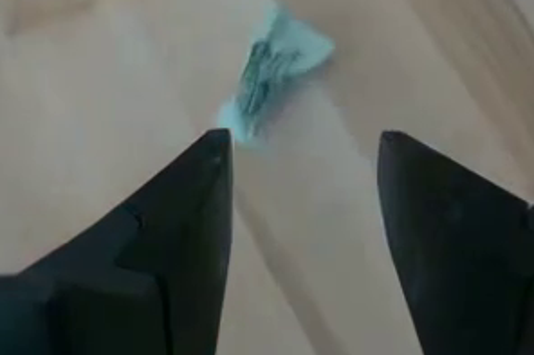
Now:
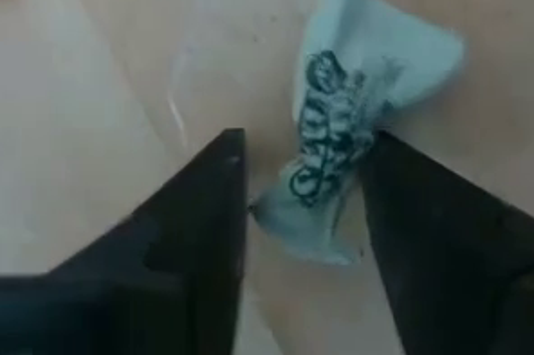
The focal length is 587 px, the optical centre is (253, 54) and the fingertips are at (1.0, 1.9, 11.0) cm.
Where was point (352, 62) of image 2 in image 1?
[275, 48]
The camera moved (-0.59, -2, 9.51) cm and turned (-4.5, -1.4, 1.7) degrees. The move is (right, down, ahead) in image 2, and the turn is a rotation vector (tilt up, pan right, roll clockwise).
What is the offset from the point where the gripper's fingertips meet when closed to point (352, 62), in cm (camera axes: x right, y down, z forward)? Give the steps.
Same point in image 1: (275, 48)
Lens distortion: small
With the camera's turn undone = (275, 48) rotated by (4.5, 1.4, -1.7) degrees = (289, 1)
Parallax in x = 289 − 352 = -63 px
Pixels from centre = 289 − 253 = 36 px
Depth = (focal length × move right − pixels from centre × move ahead) / parallax = (587 × (-0.59) − 36 × 9.51) / (-63) = (-346.33 − 342.36) / (-63) = -688.69 / (-63) = 10.9 cm
Right of the camera = (x − centre x) × depth / focal length = (352 − 253) × 10.9 / 587 = 1.8 cm
Down from the camera = (y − centre y) × depth / focal length = (62 − 54) × 10.9 / 587 = 0.1 cm
Offset = (right, down, depth) − fingertips = (1.8, 0.1, 10.9) − (1.0, 1.9, 11.0) = (0.8, -1.8, -0.1) cm
Between the fingers? maybe
